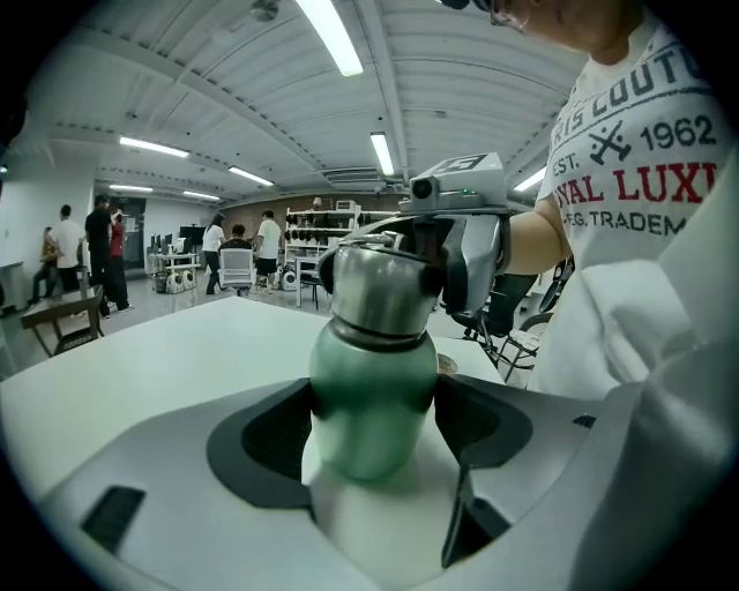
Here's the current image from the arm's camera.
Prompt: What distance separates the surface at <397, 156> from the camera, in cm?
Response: Somewhere near 279.6 centimetres.

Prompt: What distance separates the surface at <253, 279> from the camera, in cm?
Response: Somewhere near 226.2 centimetres.

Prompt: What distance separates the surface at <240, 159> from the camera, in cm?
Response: Somewhere near 271.2 centimetres.

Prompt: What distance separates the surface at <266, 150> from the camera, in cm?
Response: Somewhere near 255.4 centimetres.

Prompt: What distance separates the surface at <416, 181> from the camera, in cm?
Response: Somewhere near 13.2 centimetres.

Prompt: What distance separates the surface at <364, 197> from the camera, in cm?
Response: Somewhere near 408.9 centimetres.

